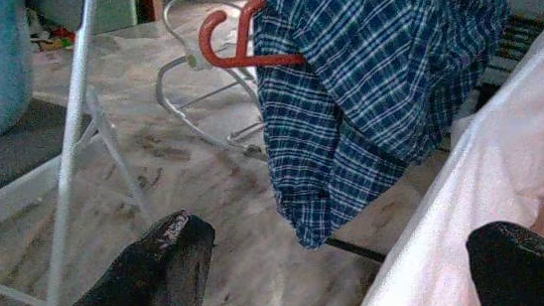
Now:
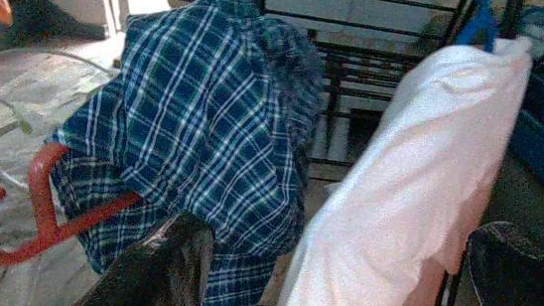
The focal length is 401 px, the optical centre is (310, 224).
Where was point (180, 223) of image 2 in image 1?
on the gripper
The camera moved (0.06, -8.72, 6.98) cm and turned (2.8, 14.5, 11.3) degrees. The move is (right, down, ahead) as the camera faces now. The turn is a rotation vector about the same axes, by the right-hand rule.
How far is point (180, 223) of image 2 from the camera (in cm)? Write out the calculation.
Same point in image 1: it moves with the camera, so can't triangulate
Estimated depth ~ 8.8 cm
